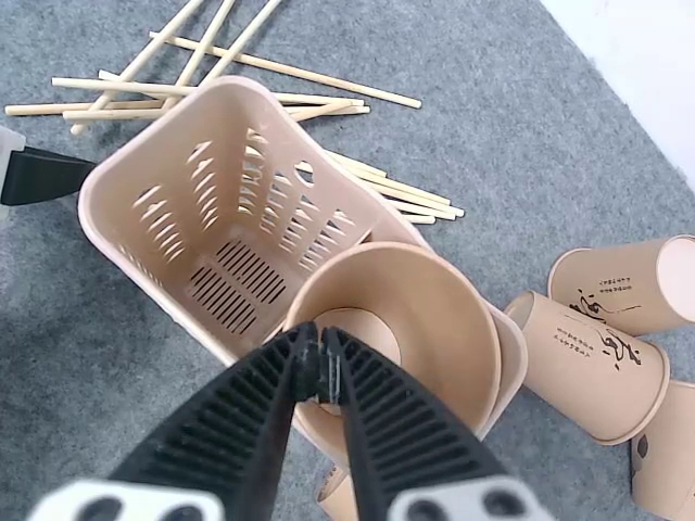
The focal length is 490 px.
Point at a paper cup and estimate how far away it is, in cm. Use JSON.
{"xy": [599, 375], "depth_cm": 29.5}
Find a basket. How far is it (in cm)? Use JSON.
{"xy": [237, 211], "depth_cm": 27.8}
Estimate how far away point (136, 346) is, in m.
0.286
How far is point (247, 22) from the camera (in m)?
0.360
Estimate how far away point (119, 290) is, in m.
0.290
